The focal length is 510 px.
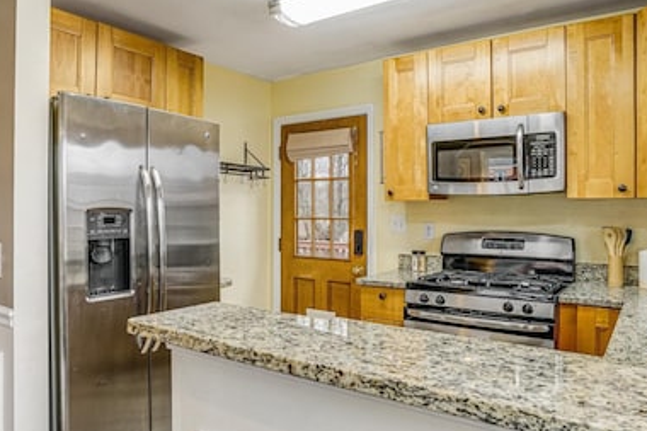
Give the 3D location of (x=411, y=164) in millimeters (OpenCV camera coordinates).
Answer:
(558, -333, 3320)

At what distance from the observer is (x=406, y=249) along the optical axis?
3728 millimetres

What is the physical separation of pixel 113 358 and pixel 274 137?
2.54 meters

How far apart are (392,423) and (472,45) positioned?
8.83 ft

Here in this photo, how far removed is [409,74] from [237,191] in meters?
1.61

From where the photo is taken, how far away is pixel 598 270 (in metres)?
3.07

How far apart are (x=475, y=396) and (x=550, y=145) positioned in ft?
7.97

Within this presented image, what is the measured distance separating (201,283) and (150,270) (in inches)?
13.7

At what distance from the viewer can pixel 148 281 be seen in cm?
231

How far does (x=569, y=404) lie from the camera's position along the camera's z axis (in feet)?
2.40

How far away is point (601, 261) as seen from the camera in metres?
3.07

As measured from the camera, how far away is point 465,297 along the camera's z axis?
112 inches

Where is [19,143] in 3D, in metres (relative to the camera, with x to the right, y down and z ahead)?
(-1.17, -0.28, 1.87)

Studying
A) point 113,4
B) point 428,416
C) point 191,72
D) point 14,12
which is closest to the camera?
point 428,416

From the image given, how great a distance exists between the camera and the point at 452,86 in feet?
10.4

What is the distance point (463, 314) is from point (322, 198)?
160cm

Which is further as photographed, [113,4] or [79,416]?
[113,4]

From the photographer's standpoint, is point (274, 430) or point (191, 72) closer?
point (274, 430)

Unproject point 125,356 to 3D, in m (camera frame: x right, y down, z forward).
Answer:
(-0.89, 0.63, 2.22)

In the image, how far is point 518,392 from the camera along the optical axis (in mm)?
773

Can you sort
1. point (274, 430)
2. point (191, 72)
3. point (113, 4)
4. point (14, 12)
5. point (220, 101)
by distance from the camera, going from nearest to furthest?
1. point (274, 430)
2. point (14, 12)
3. point (113, 4)
4. point (191, 72)
5. point (220, 101)

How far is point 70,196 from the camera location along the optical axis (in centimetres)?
198

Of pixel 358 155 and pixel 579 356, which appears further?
pixel 358 155
